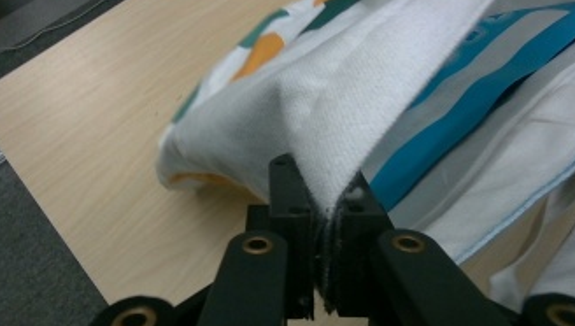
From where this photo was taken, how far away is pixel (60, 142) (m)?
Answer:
Roughly 0.429 metres
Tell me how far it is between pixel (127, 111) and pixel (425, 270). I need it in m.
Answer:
Roughly 0.441 metres
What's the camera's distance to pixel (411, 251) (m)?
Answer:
Roughly 0.070 metres
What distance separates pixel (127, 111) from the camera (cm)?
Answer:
Roughly 44.3 centimetres
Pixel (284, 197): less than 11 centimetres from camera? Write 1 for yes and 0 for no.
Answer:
1
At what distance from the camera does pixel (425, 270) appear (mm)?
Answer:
Roughly 65 millimetres
